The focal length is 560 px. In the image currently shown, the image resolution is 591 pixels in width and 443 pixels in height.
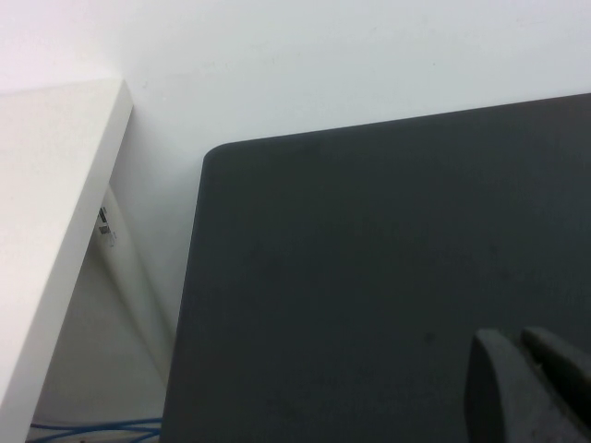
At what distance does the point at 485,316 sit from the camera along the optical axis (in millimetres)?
417

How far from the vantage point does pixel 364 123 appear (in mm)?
636

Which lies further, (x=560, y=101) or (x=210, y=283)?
(x=560, y=101)

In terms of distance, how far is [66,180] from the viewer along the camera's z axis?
0.506 m

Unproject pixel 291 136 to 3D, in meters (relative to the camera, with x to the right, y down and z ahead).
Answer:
(-0.007, -0.105, 0.646)

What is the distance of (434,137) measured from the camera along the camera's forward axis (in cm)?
61.3

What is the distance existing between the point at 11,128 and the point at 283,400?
40.2 centimetres

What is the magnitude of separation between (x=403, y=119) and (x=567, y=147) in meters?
0.170

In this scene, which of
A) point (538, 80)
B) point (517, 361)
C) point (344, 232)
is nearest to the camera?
point (517, 361)

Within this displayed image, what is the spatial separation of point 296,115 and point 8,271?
33.2 centimetres

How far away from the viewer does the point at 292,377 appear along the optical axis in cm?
39.3

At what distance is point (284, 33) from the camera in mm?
573

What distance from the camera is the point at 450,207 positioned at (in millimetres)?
523

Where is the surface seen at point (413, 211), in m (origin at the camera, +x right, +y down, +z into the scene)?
(0.107, -0.014, 0.522)

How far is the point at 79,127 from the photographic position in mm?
560

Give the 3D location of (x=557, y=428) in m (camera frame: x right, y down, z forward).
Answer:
(0.035, 0.028, 0.077)

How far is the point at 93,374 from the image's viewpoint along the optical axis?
808mm

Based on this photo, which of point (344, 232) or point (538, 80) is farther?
point (538, 80)

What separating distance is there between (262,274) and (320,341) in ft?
0.288

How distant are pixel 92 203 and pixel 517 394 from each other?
0.483 m

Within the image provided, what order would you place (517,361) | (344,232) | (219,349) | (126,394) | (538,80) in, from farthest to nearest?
1. (126,394)
2. (538,80)
3. (344,232)
4. (219,349)
5. (517,361)

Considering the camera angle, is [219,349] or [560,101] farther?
[560,101]

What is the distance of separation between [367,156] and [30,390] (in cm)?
38.5
